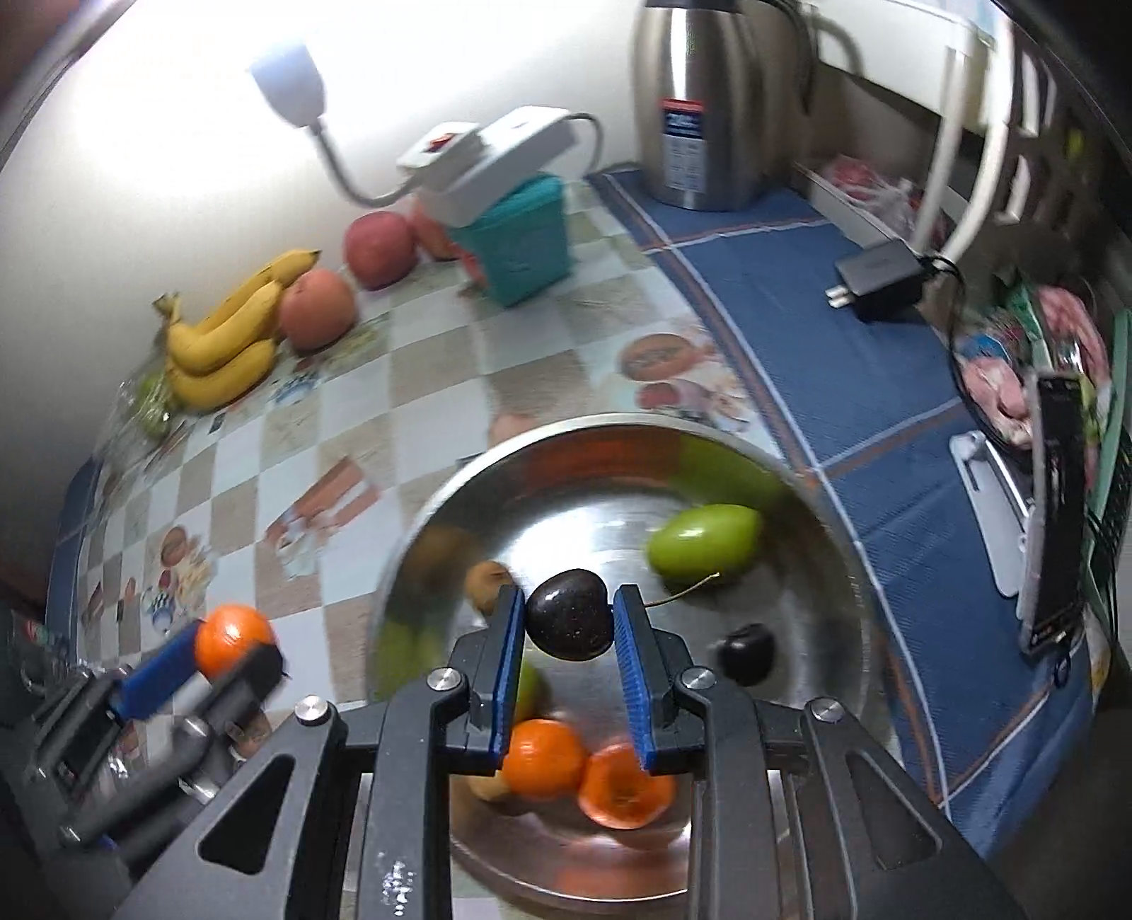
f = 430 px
Prompt: In camera-relative terms, what left/right, up/down and forward/back movement carries the green fruit at (x=713, y=538) to the position of the bowl at (x=579, y=493)?
Response: left 2.2 in; up 0.7 in; forward 2.0 in

Prompt: Which way, closer to the camera or farther from it, must the green fruit at (x=713, y=538) be carried to arrive at the dark cherry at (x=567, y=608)?
Response: closer

Prompt: is the green fruit at (x=713, y=538) more than 0.5 in across
Response: yes

